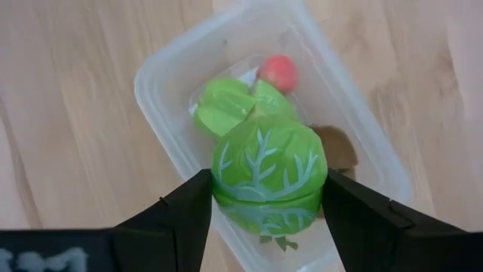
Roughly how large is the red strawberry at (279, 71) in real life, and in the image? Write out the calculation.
Actual span ~ 2.9 cm
Opposite edges: (264, 62), (297, 82)
Apparent span = sqrt((297 - 264)**2 + (82 - 62)**2) = 39 px
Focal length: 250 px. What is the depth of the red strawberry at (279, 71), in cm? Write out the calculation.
Depth = focal length * actual span / apparent span = 250 * 2.9 / 39 = 18.6 cm
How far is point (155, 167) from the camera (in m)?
0.204
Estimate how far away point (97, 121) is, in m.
0.201
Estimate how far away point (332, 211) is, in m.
0.091
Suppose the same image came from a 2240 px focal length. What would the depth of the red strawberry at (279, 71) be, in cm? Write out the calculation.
Depth = focal length * actual span / apparent span = 2240 * 2.9 / 39 = 166.6 cm
